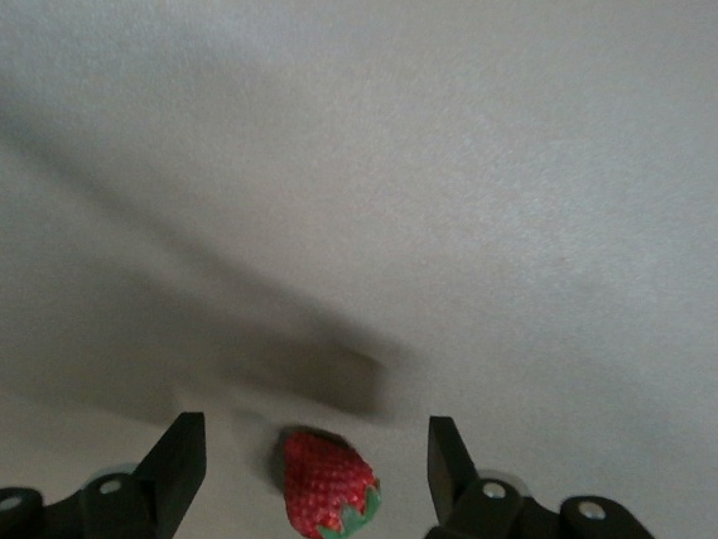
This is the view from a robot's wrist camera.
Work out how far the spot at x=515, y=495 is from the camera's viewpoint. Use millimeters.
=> I'd say 110 millimeters.
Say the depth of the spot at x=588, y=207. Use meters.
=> 0.160 meters.
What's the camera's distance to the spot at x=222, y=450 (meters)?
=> I'd say 0.167 meters.
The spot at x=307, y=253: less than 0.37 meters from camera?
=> yes
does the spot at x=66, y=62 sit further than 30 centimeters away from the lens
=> no
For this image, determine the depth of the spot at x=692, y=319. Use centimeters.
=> The spot at x=692, y=319 sits about 17.4 centimeters away.
